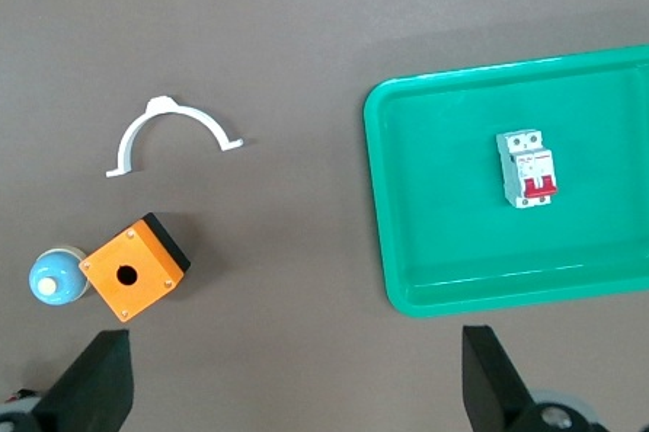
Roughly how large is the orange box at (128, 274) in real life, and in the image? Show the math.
Actual size: about 9.2 cm
Opposite edges: (100, 295), (173, 241)
Apparent size = sqrt((173 - 100)^2 + (295 - 241)^2) = 91 px
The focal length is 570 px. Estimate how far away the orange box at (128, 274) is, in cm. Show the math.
Depth = focal length * actual size / apparent size = 570 * 9.2 / 91 = 57.6 cm
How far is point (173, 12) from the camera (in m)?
0.603
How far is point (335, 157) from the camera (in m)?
0.621
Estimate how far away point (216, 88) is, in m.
0.613
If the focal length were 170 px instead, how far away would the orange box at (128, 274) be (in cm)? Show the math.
Depth = focal length * actual size / apparent size = 170 * 9.2 / 91 = 17.2 cm
